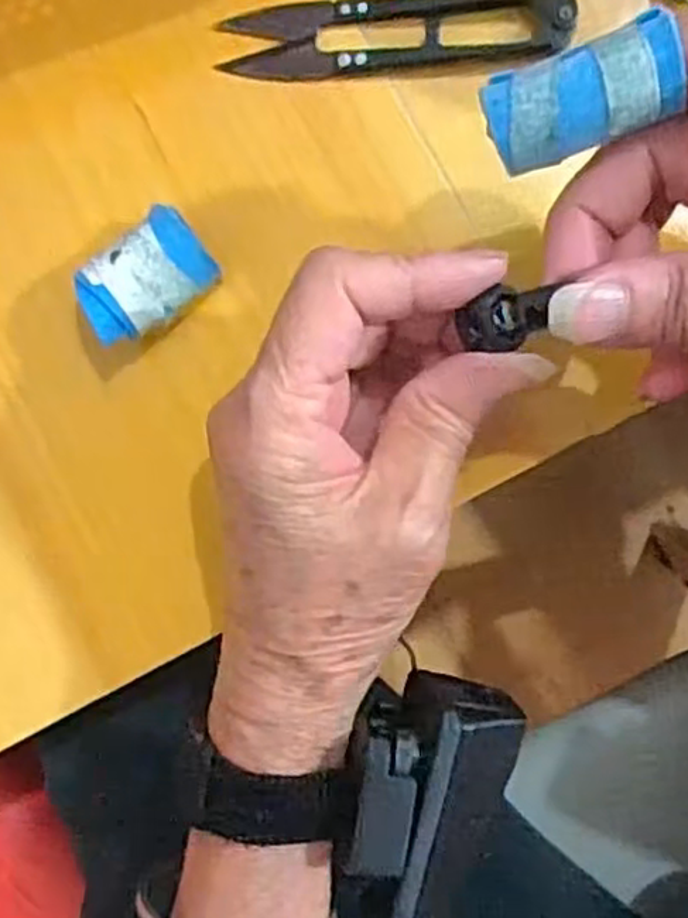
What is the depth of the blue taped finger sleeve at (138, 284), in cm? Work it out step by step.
Opposite edges: (89, 326), (197, 234)
Real span ≈ 4.2 cm
Apparent span = √((197 - 89)² + (326 - 234)²) = 142 px
Focal length ≈ 920 px
Distance from the camera = focal length × real span / apparent span = 920 × 4.2 / 142 = 27.2 cm
